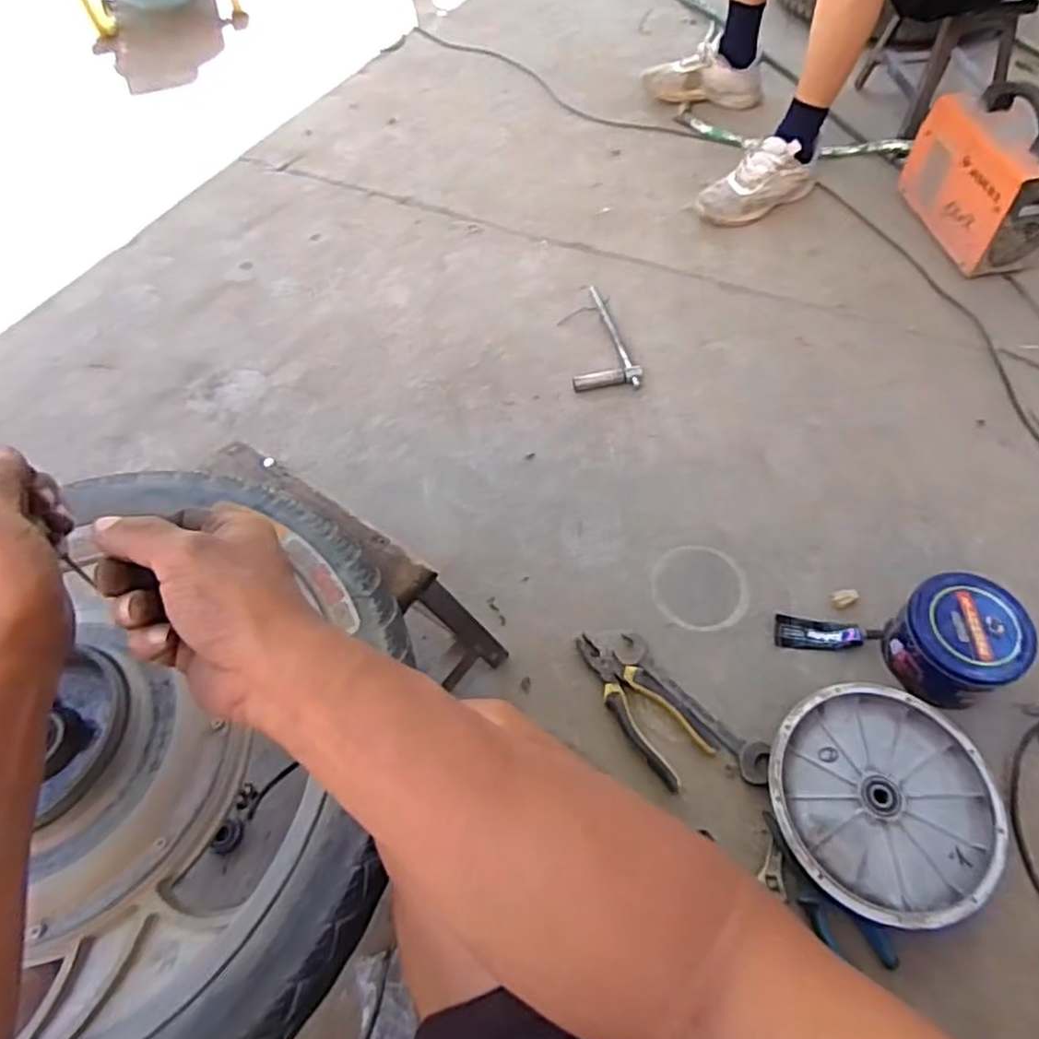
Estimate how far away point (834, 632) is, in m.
0.803
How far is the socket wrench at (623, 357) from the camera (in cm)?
108.4
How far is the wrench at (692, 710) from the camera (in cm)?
75.5
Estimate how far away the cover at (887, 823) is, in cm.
68.2
